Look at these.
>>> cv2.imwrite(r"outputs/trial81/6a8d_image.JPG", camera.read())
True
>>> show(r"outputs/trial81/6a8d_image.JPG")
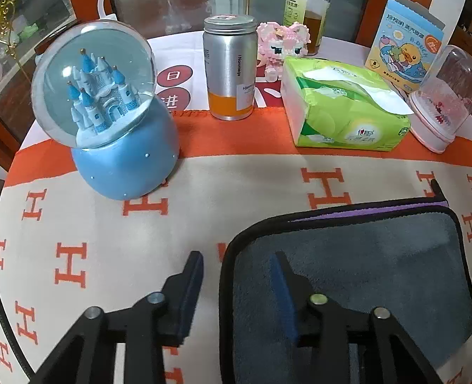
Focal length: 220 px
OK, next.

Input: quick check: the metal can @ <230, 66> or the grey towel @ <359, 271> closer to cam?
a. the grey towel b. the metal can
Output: a. the grey towel
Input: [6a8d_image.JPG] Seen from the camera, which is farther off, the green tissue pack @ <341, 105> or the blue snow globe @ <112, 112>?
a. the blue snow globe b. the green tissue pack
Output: b. the green tissue pack
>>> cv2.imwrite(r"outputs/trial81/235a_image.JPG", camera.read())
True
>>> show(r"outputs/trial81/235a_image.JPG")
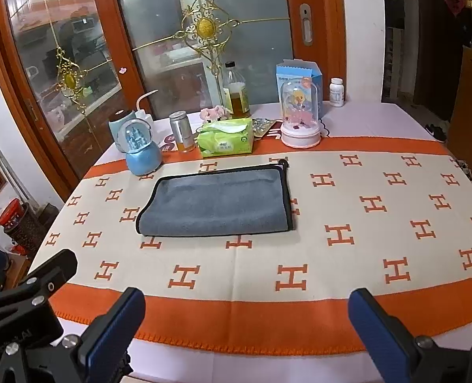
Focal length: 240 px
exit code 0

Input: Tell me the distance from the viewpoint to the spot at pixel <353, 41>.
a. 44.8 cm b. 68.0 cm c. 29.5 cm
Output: b. 68.0 cm
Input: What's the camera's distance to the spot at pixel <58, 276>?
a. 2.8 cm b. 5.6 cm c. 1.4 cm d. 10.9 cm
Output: d. 10.9 cm
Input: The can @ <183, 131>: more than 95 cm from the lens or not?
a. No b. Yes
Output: a. No
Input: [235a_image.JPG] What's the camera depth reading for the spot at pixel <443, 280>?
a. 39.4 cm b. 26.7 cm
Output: b. 26.7 cm
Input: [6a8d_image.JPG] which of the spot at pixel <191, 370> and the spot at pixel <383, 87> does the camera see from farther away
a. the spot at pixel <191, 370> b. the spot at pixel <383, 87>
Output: b. the spot at pixel <383, 87>
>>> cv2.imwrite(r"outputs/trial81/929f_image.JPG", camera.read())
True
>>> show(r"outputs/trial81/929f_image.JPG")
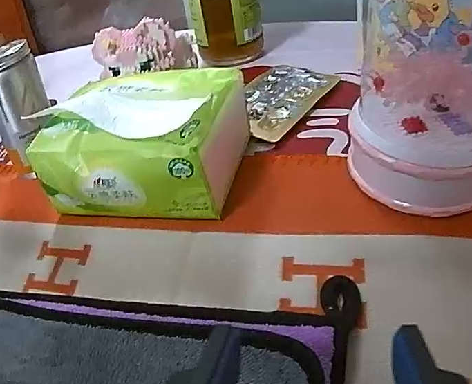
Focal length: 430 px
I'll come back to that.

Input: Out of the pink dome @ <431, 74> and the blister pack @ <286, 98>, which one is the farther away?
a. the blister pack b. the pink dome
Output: a. the blister pack
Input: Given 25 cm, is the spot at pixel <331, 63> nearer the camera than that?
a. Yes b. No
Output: b. No
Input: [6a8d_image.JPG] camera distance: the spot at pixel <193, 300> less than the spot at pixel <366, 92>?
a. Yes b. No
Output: a. Yes
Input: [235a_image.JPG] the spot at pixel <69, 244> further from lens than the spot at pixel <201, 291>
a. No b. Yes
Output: b. Yes
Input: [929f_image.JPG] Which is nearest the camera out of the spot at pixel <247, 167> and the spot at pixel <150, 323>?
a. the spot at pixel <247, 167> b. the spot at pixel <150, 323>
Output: b. the spot at pixel <150, 323>
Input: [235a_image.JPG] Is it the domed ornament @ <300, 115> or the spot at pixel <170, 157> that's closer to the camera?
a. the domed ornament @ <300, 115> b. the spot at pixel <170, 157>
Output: a. the domed ornament @ <300, 115>
